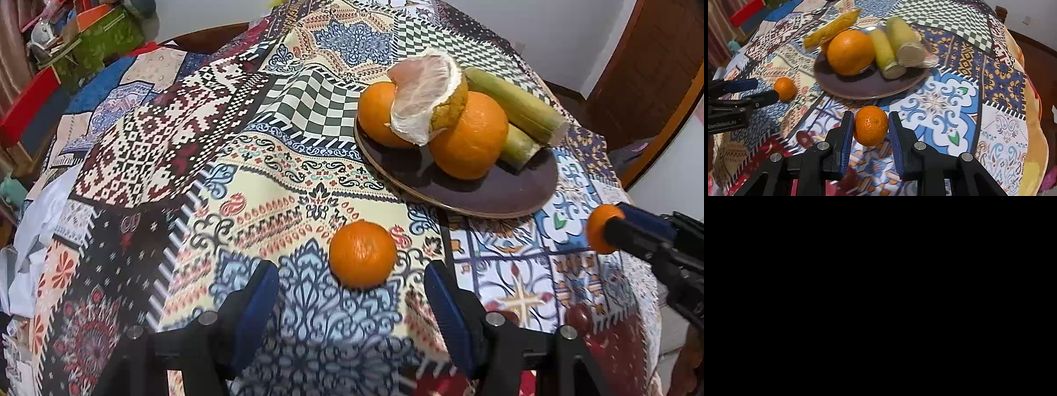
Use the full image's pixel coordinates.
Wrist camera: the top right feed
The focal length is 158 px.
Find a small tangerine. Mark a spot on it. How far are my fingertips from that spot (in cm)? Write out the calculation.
Where the fingertips would meet: pixel (870, 121), depth ≈ 12.9 cm
Small tangerine: pixel (870, 126), depth ≈ 11.6 cm
Forward = object depth − fingertip depth = 11.6 − 12.9 = -1.3 cm
Right of the fingertips ≈ 0.0 cm
Down from the fingertips ≈ -0.1 cm
Total distance = √(forward² + right² + down²) = √((-1.3)² + 0.0² + (-0.1)²) = 1.3 cm
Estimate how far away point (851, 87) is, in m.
0.217
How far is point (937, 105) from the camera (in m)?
0.181
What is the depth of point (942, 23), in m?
0.298
